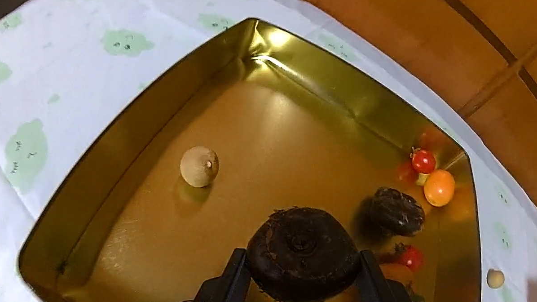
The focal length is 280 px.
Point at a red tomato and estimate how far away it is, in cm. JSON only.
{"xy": [422, 160], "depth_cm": 27.6}
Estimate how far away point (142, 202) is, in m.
0.161
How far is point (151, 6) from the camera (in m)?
0.260
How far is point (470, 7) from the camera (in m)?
0.318
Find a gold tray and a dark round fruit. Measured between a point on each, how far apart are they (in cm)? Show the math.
Gold tray: at (125, 241), depth ≈ 14.4 cm
Dark round fruit: at (302, 257), depth ≈ 10.3 cm
Gap in the image plane ≈ 11.1 cm
Depth gap = 14.4 - 10.3 = 4.1 cm
Straight-line distance = √(gap in the image plane² + depth gap²) = √(11.1² + 4.1²) = 11.8 cm
